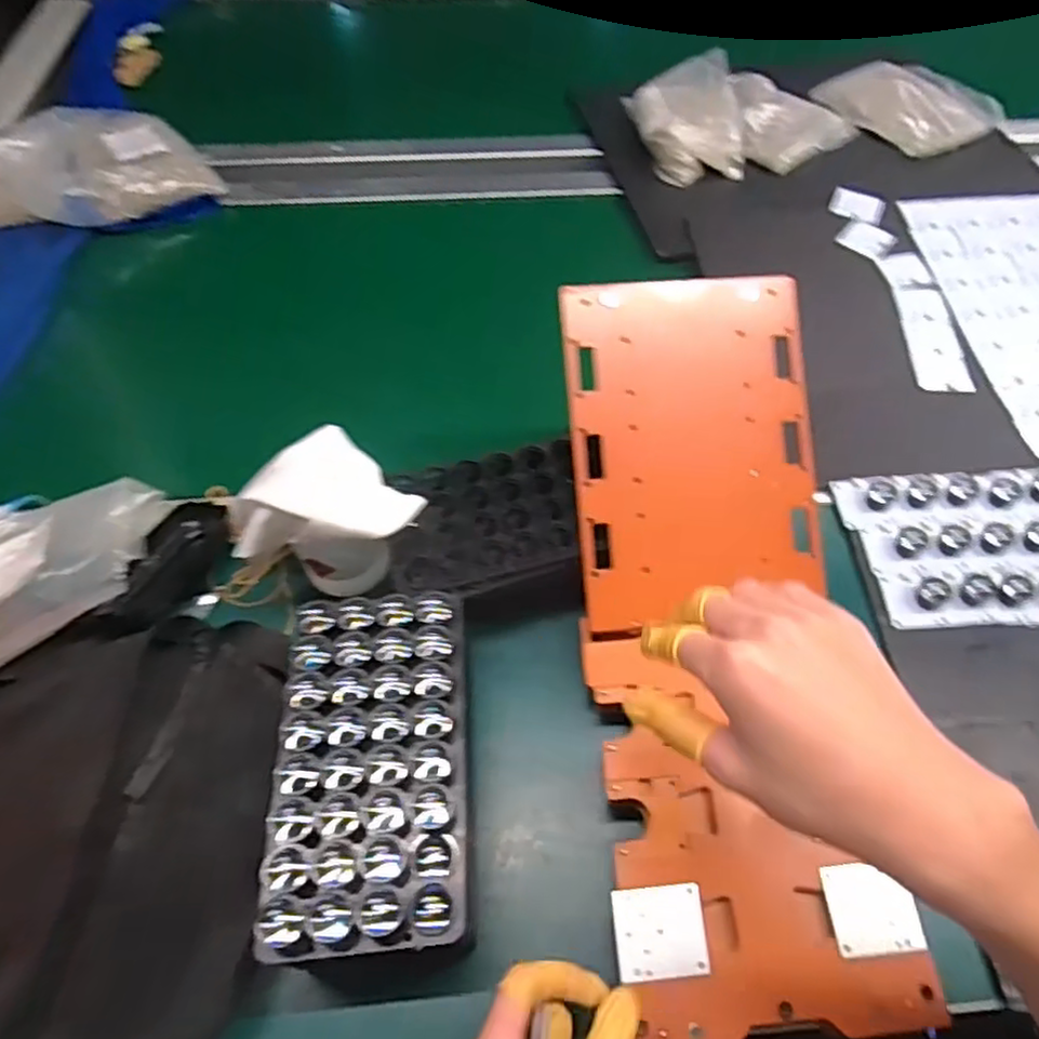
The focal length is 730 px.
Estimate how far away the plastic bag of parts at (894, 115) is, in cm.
90.3
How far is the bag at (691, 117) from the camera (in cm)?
85.5
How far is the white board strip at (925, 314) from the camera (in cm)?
71.7
